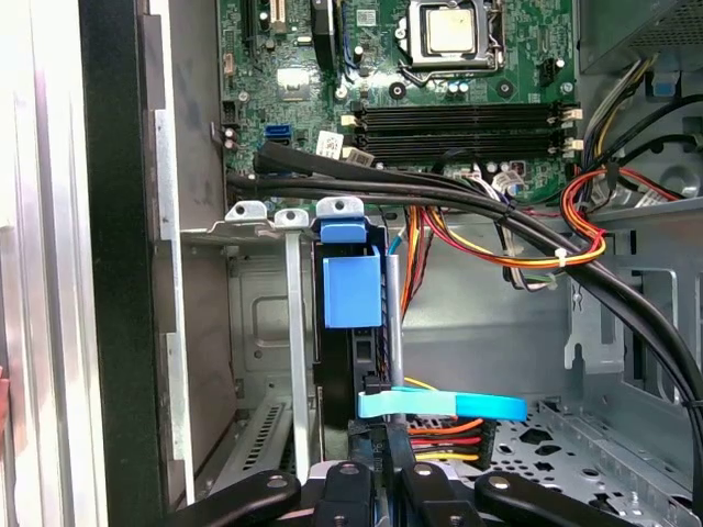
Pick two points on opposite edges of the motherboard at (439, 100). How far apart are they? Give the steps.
Physical size ≈ 24.6 cm
Opposite edges: (222, 100), (575, 100)
Apparent size = 575 − 222 = 353 px
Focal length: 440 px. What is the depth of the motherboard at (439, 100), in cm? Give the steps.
Depth = focal length × physical size / apparent size = 440 × 24.6 / 353 = 30.7 cm
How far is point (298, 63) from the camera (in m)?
0.298
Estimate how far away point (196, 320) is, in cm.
23.2
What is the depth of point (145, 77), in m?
0.144
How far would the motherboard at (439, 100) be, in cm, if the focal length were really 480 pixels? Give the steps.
Depth = focal length × physical size / apparent size = 480 × 24.6 / 353 = 33.5 cm
